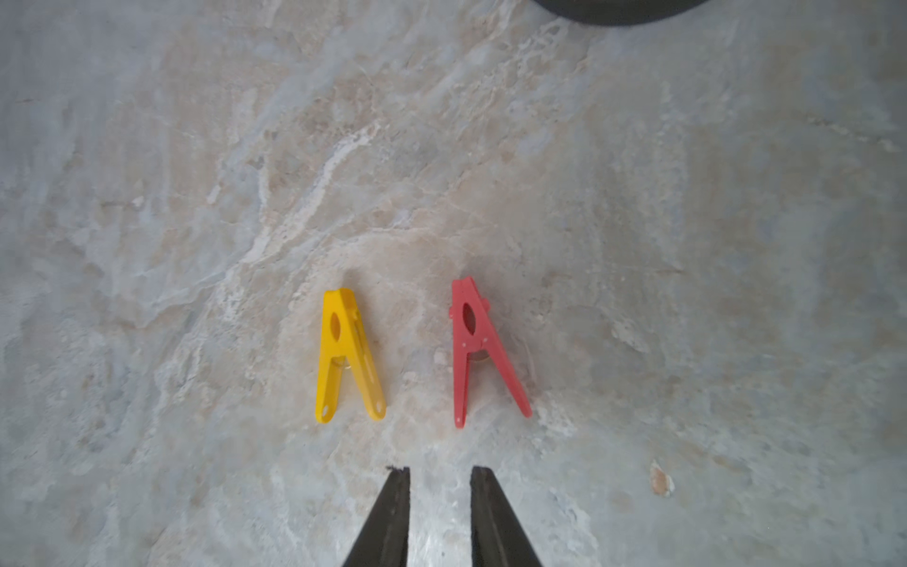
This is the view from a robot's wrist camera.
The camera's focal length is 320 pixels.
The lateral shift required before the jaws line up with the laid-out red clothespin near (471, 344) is 1.1 cm right.
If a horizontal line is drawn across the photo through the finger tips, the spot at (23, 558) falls below it.
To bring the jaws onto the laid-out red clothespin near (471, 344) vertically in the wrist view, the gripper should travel 1.8 cm up.
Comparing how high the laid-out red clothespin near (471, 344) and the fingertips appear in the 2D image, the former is higher.
